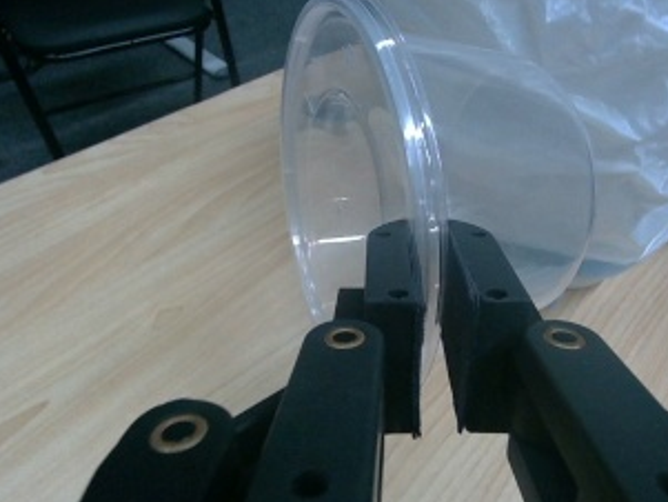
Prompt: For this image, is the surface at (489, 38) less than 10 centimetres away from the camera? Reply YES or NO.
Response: NO

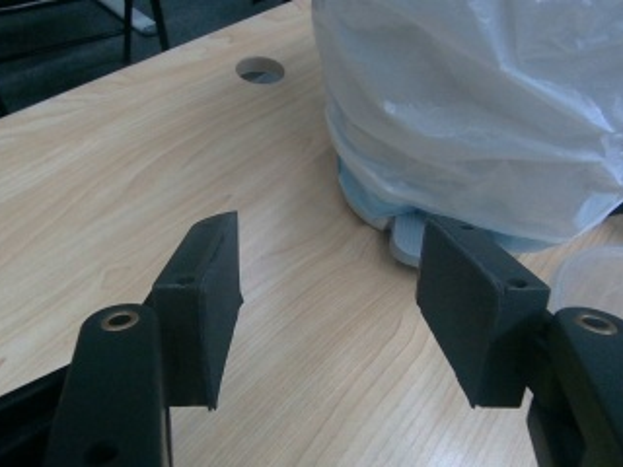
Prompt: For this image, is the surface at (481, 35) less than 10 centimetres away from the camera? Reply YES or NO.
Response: NO

